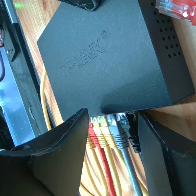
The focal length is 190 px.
Give me the fingertip distance to the plugs @ (108,136).
Answer: 0.8 inches.
